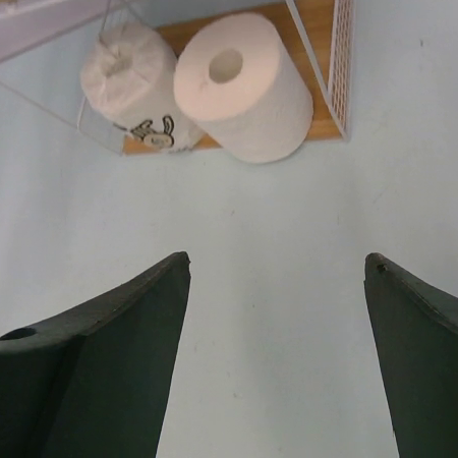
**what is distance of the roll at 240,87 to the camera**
34.1 centimeters

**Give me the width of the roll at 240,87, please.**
10.3 centimeters

